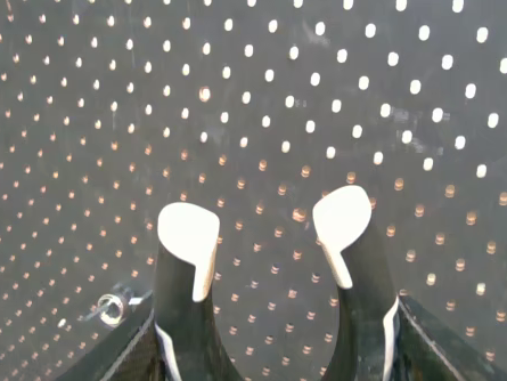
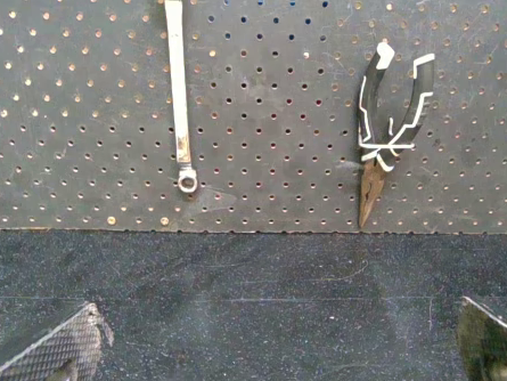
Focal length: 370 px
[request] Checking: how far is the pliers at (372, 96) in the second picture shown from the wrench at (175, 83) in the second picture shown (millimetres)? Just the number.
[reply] 168
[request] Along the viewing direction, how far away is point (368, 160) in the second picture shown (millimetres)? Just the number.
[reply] 334
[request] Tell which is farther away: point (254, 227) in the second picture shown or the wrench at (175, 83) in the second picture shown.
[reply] point (254, 227) in the second picture shown
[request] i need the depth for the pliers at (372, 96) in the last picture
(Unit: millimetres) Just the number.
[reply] 316
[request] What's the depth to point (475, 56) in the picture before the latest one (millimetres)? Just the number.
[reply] 172
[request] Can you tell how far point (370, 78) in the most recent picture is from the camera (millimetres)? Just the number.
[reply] 309
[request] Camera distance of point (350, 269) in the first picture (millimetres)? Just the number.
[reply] 77
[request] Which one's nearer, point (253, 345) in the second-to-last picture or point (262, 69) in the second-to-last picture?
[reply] point (262, 69) in the second-to-last picture
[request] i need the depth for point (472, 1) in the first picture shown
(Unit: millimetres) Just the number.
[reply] 167
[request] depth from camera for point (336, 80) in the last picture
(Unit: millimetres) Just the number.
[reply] 312
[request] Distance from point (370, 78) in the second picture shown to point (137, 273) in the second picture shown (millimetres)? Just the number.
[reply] 263
